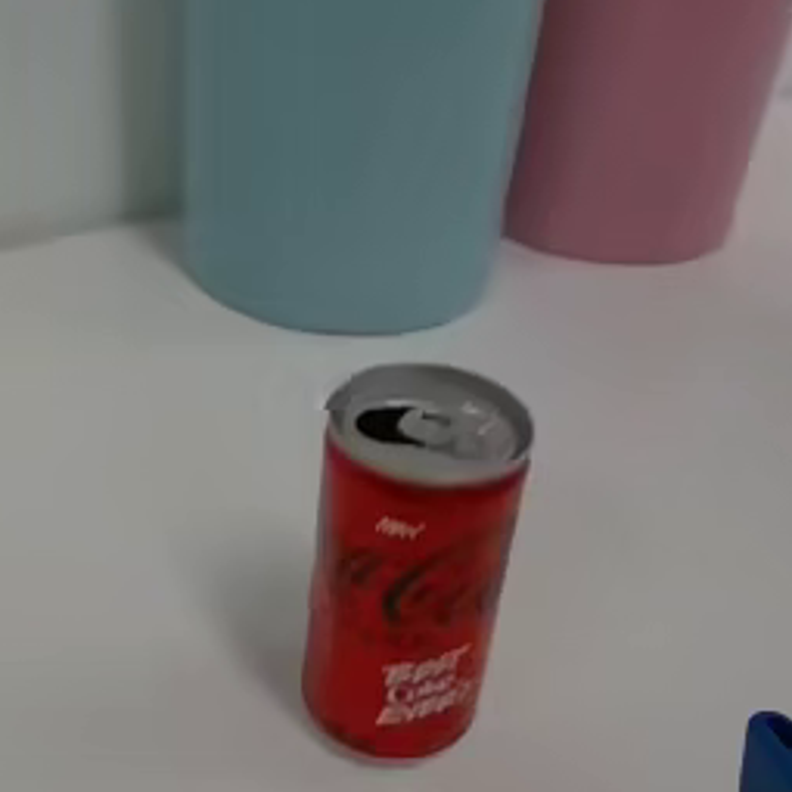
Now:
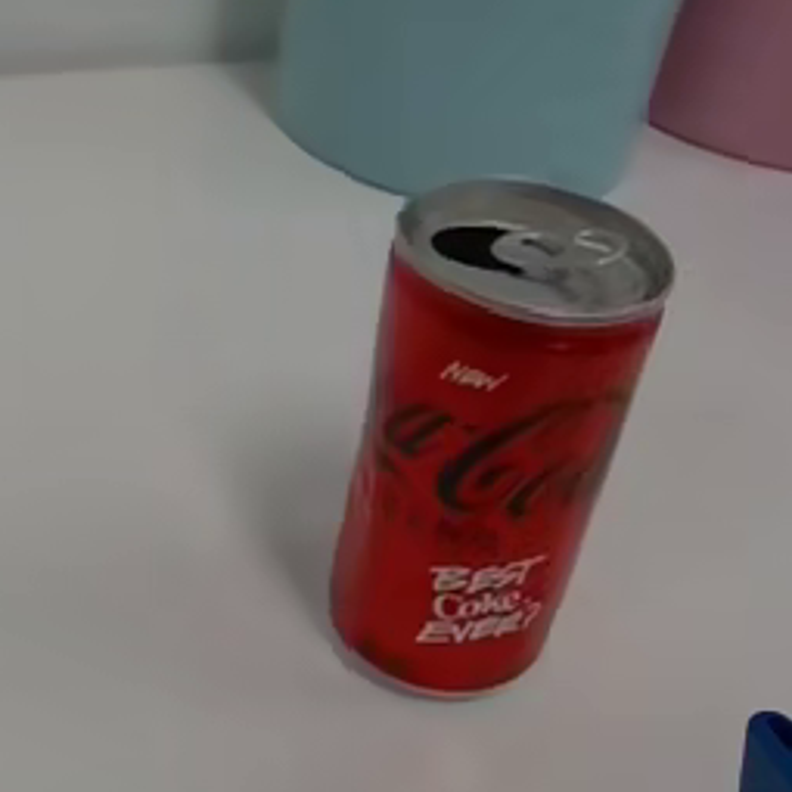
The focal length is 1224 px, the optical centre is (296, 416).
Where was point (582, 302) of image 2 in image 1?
[471, 462]
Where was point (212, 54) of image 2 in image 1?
[122, 215]
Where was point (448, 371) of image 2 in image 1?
[380, 524]
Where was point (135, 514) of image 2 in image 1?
[135, 647]
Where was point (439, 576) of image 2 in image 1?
[390, 673]
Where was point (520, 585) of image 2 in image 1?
[452, 670]
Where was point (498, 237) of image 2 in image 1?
[403, 414]
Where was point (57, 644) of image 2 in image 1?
[95, 764]
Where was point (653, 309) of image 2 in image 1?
[522, 460]
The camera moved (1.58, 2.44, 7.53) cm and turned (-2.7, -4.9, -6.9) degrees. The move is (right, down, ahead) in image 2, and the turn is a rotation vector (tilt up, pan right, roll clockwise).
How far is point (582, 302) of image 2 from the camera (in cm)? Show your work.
In image 1: (471, 462)
Lens distortion: small
With the camera's turn undone = (471, 462) rotated by (2.7, 4.9, 6.9) degrees = (575, 432)
Parallax in y = 432 - 302 = 130 px
Pixels from centre = 432 - 416 = 16 px
Depth = (focal length * move down - pixels from centre * move ahead) / parallax = (1224 * 2.44 - 16 * 7.53) / 130 = (2986.56 - 120.48) / 130 = 2866.08 / 130 = 22.0 cm
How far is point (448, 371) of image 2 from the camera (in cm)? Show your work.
In image 1: (380, 524)
Lens distortion: small
With the camera's turn undone = (380, 524) rotated by (2.7, 4.9, 6.9) degrees = (475, 483)
Parallax in y = 483 - 371 = 112 px
Pixels from centre = 483 - 416 = 67 px
Depth = (focal length * move down - pixels from centre * move ahead) / parallax = (1224 * 2.44 - 67 * 7.53) / 112 = (2986.56 - 504.51) / 112 = 2482.05 / 112 = 22.2 cm
